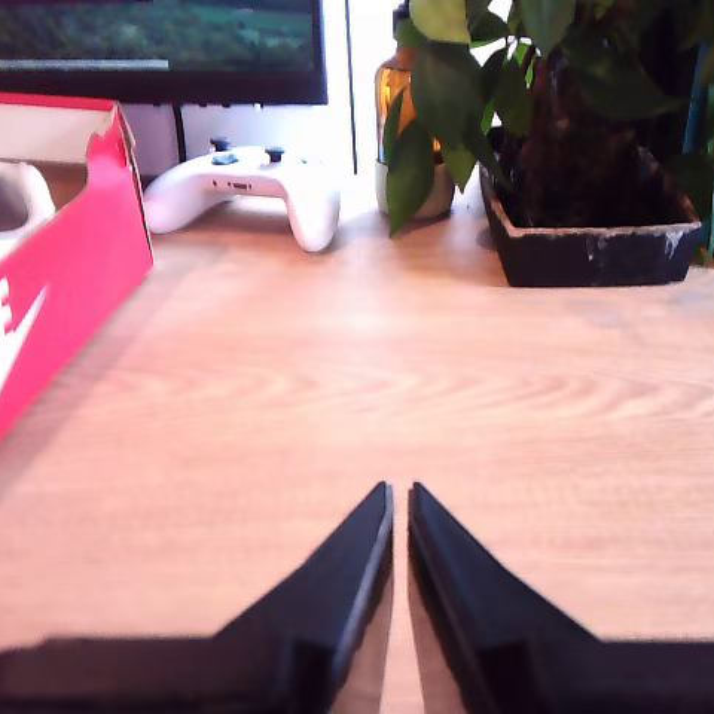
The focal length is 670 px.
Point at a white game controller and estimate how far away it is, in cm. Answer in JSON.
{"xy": [222, 174], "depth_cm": 50.2}
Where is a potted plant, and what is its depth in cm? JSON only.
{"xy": [582, 207], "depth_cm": 48.6}
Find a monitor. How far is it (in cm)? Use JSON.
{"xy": [127, 51], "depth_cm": 40.8}
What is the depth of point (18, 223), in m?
0.372
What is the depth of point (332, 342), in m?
0.393
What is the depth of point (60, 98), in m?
0.403
